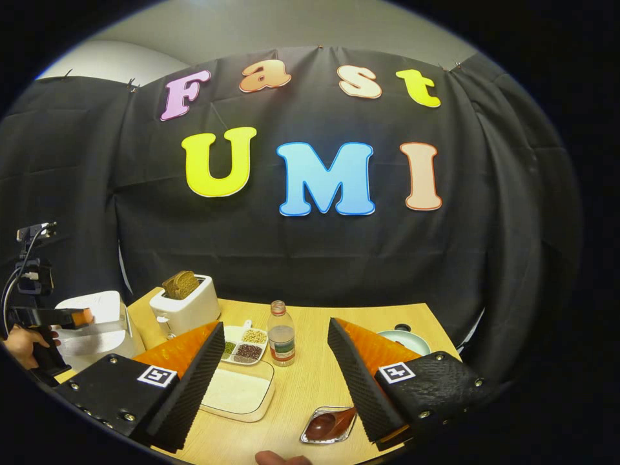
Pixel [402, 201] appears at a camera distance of 29.0 inches.
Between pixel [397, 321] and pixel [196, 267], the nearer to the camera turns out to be pixel [397, 321].
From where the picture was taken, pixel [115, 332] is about 9.7 inches away.
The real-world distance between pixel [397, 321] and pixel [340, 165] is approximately 25.1 inches.
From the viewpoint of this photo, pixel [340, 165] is 29.0 inches away.
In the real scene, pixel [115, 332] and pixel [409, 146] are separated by 44.4 inches, point to point.
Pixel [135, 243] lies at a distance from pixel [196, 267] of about 14.0 inches.
